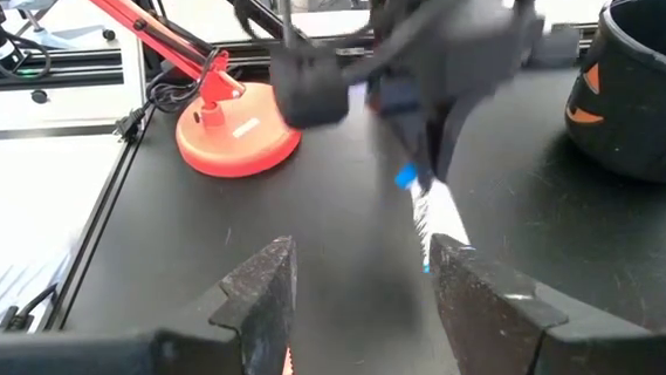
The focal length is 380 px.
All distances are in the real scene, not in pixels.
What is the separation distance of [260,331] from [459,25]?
160 mm

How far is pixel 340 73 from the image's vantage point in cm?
21.8

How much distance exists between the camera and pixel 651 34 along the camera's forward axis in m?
0.414

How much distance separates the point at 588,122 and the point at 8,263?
584mm

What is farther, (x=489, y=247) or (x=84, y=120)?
(x=84, y=120)

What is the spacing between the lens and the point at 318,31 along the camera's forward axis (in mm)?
611

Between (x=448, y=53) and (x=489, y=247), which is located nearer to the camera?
(x=448, y=53)

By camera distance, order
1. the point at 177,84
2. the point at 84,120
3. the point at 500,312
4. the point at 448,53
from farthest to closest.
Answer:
the point at 84,120 > the point at 177,84 > the point at 448,53 > the point at 500,312

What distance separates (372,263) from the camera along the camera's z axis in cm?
34.5

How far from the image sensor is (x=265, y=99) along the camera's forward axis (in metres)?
0.462

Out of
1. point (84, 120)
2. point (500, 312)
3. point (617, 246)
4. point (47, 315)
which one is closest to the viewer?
point (500, 312)

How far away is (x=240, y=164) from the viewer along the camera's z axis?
1.336 ft

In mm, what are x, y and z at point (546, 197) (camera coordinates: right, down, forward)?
(216, 10, 388)

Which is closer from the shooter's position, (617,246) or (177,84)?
(617,246)

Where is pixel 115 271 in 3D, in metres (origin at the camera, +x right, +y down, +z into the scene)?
(-0.202, 0.078, 0.346)

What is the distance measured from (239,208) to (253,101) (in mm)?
142

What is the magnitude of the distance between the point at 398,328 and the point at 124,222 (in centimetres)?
28.8

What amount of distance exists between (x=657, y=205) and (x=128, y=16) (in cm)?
54.2

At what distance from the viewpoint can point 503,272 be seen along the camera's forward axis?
8.1cm

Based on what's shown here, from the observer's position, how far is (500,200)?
386 mm

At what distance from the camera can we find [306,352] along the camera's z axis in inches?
11.59

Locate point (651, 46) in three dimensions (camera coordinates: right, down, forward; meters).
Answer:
(0.349, -0.154, 0.422)

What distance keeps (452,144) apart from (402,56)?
0.261 feet
